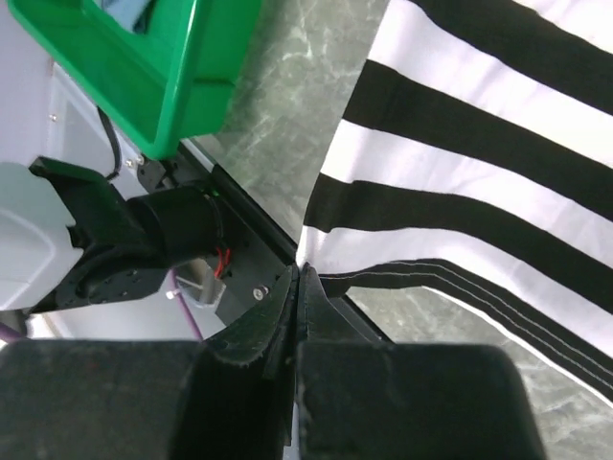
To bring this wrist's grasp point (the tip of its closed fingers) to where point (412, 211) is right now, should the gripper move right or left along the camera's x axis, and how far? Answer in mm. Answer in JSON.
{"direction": "right", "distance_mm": 62}

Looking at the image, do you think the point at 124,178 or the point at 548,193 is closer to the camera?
the point at 548,193

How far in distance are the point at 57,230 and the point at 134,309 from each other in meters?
0.324

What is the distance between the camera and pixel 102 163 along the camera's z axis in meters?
0.432

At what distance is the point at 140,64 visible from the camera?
0.339 meters

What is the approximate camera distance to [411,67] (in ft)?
0.646

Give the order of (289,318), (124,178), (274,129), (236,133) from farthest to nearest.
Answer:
(124,178) > (236,133) > (274,129) > (289,318)

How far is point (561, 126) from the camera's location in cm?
17.1

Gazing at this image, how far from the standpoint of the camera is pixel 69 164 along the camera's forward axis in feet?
0.767

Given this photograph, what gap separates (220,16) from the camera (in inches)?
8.89

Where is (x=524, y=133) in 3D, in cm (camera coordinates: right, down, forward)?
(10.2, -4.6, 18.0)

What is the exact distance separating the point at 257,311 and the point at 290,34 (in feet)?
0.686

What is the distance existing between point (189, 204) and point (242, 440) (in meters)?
0.262

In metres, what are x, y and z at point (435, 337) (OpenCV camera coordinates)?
(0.078, 0.071, 0.242)

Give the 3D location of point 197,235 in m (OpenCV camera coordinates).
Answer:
(-0.092, 0.006, 0.296)

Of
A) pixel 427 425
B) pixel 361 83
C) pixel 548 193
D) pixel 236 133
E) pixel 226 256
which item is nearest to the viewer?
pixel 427 425

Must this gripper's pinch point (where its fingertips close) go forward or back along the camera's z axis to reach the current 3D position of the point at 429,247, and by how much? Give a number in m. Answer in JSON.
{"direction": "forward", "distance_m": 0.070}

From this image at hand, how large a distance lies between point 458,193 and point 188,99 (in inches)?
6.96

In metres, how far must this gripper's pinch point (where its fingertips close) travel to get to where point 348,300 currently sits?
0.134

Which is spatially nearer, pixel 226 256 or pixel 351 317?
pixel 351 317

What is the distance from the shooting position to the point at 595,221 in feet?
0.566

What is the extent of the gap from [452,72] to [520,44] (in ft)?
0.103

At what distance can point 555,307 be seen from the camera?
189mm

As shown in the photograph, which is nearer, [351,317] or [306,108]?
[306,108]

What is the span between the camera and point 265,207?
299mm

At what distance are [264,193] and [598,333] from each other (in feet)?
0.739

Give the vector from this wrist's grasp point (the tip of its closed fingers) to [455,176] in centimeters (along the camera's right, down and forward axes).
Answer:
(8.2, -4.6, 5.4)
